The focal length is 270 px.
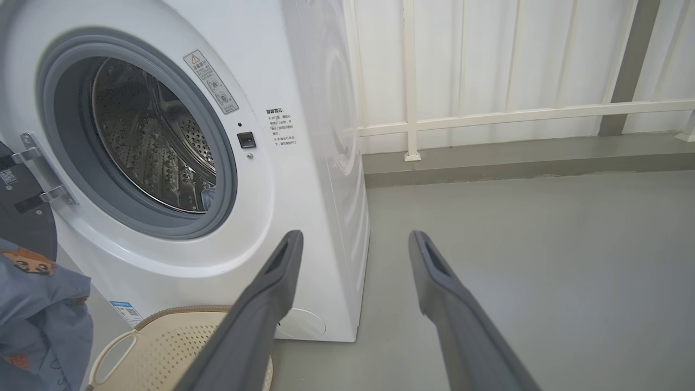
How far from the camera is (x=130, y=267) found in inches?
20.20

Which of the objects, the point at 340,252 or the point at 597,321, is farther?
the point at 597,321

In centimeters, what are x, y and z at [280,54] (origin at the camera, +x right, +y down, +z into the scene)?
(-7.2, -15.2, 28.7)

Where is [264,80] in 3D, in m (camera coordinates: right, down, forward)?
(-0.094, -0.130, 0.304)

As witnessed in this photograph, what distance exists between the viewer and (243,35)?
28.2cm

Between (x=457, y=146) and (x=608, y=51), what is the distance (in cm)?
60.3

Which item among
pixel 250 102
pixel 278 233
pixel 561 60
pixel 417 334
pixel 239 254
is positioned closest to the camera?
pixel 250 102

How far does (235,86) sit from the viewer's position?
0.33 meters

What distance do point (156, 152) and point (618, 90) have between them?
1547mm

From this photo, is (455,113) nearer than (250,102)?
No

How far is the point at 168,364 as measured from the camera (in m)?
0.56

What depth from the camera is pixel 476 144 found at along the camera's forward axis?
45.65 inches

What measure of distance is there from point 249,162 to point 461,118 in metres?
0.91

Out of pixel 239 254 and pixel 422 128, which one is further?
pixel 422 128

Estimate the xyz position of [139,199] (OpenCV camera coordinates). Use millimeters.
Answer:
(-418, 11, 523)

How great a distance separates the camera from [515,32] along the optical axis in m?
0.89

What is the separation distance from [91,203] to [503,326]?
0.83 metres

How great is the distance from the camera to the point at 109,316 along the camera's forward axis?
0.66 meters

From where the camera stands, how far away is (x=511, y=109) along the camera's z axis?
1024 millimetres

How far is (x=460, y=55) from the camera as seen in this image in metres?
0.95

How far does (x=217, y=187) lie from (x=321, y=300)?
266 mm

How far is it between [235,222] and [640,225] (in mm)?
1038

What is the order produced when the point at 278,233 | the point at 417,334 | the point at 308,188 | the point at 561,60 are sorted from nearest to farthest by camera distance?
the point at 308,188 < the point at 278,233 < the point at 417,334 < the point at 561,60
